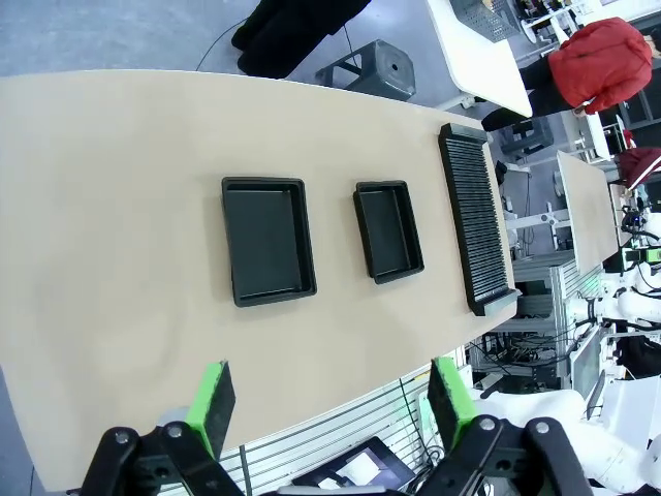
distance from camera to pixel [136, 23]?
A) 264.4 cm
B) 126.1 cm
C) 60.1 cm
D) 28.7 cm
B) 126.1 cm
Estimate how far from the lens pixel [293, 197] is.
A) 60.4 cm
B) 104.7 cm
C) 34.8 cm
A) 60.4 cm
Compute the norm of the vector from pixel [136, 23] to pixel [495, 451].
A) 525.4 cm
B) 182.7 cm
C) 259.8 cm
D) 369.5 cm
B) 182.7 cm
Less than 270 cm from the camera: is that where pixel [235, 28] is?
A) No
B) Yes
B) Yes
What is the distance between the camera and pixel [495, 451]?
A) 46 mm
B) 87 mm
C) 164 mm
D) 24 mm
B) 87 mm
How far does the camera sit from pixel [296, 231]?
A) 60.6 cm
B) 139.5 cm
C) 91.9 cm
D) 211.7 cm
A) 60.6 cm
